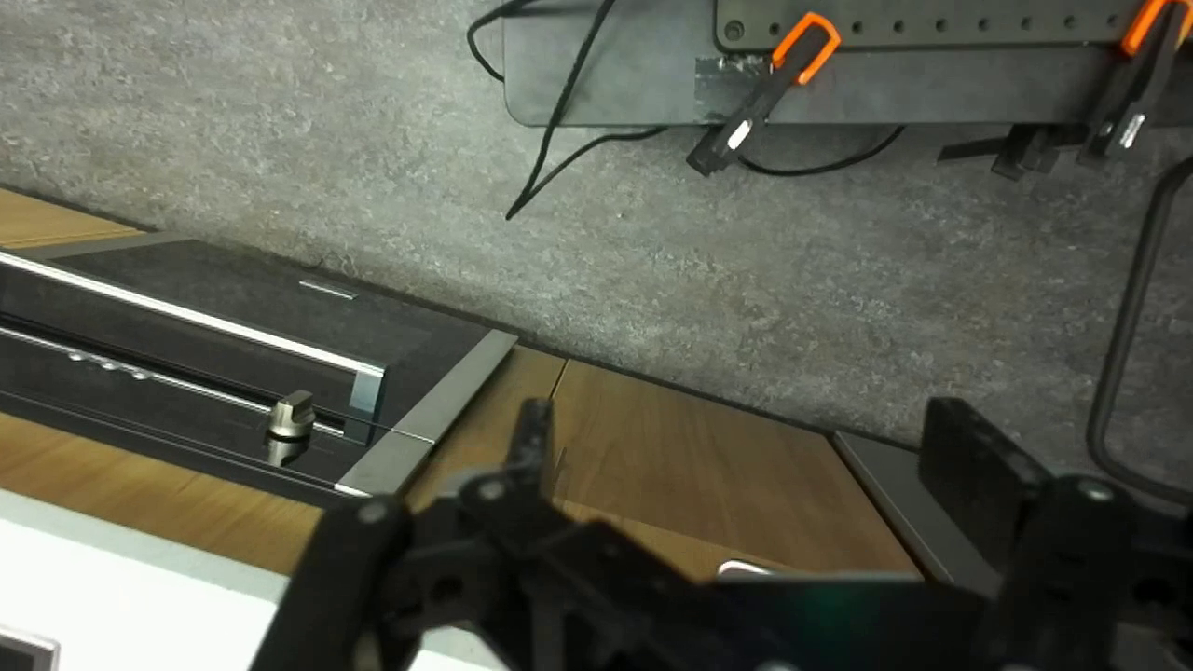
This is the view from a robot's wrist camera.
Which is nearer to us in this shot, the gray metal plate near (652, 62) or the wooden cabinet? the gray metal plate
